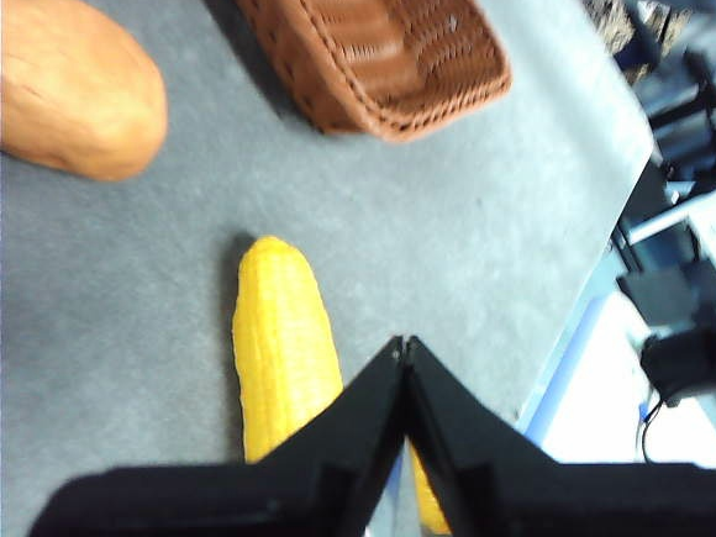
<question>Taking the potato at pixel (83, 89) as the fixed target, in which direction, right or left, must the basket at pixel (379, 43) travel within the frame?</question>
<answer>left</answer>
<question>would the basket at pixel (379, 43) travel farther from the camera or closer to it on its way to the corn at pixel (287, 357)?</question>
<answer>closer</answer>
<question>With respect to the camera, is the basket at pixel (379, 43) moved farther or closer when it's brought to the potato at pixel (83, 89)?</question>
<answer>closer</answer>
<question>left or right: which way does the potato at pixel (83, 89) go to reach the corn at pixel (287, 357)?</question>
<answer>right</answer>
